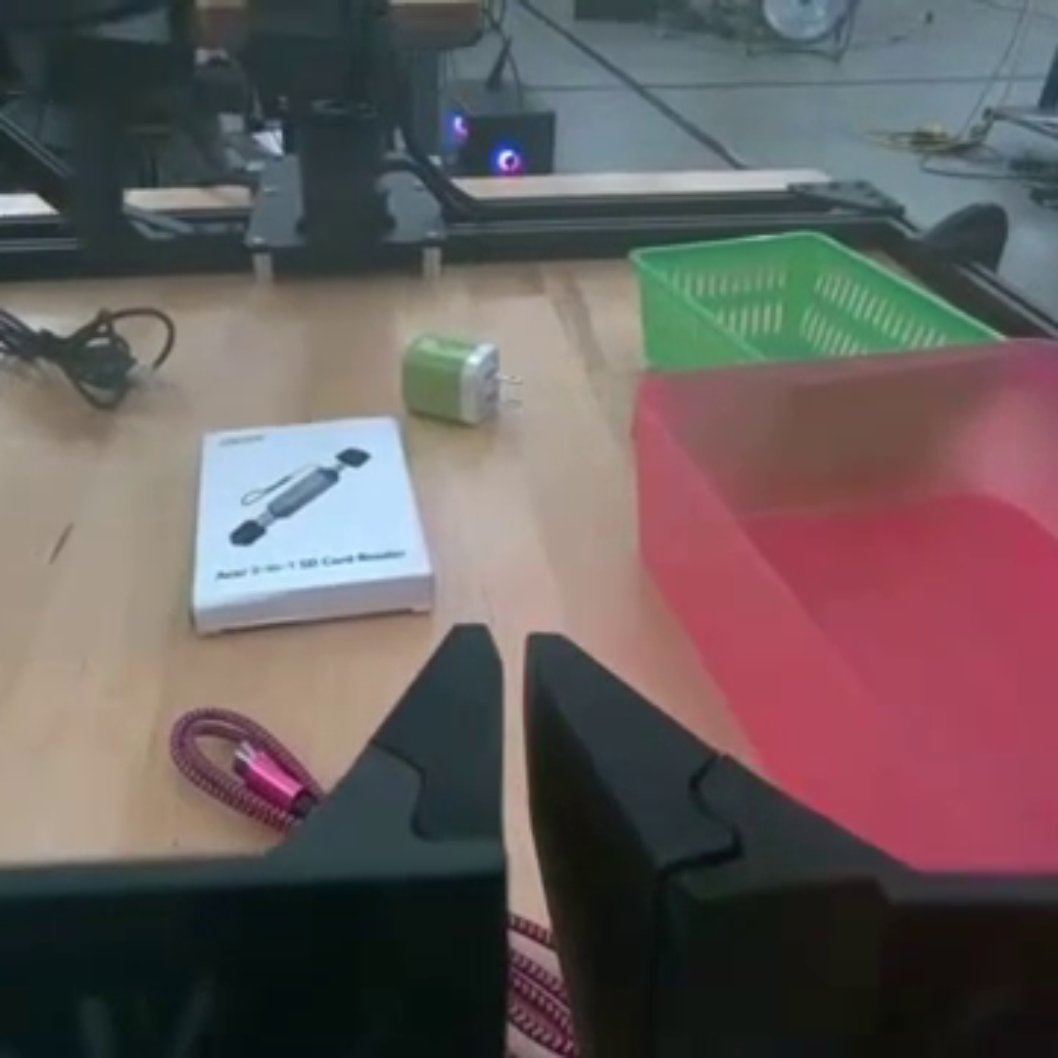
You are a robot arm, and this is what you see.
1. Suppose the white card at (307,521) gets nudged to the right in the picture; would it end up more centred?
yes
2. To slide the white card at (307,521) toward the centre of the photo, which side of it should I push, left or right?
left
